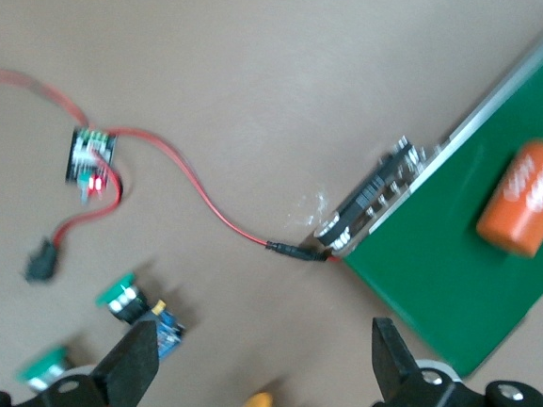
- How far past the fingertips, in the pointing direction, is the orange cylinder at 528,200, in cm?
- In the gripper's forward direction, the gap from the tips to the orange cylinder at 528,200 measures 12.0 centimeters.
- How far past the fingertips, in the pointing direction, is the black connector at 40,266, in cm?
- In the gripper's forward direction, the gap from the tips to the black connector at 40,266 measures 15.5 centimeters.
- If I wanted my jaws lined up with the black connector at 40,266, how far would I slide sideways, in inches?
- The lateral shift required before the jaws line up with the black connector at 40,266 is 8.3 inches left.
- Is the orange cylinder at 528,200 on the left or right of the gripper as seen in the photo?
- To bring the tool in line with the orange cylinder at 528,200, nudge it right.
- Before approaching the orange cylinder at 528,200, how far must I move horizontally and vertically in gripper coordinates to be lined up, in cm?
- The sideways and vertical offset from the gripper's axis to the orange cylinder at 528,200 is 19.4 centimeters right and 4.4 centimeters up.
